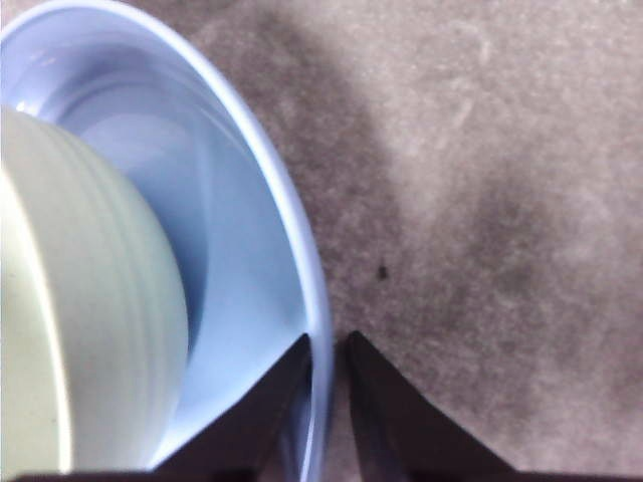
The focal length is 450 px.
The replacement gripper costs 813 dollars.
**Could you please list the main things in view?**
Blue dish, pale round item, dark gripper tips, mottled surface

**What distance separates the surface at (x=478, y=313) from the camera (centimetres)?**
10.6 cm

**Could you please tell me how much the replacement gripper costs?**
813 dollars

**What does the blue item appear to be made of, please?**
It appears to be made of smooth plastic.

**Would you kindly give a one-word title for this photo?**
Tableware

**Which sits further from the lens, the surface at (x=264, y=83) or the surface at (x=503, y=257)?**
the surface at (x=264, y=83)

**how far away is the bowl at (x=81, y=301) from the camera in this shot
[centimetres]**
9.6 cm

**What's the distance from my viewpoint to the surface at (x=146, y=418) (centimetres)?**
11.1 cm

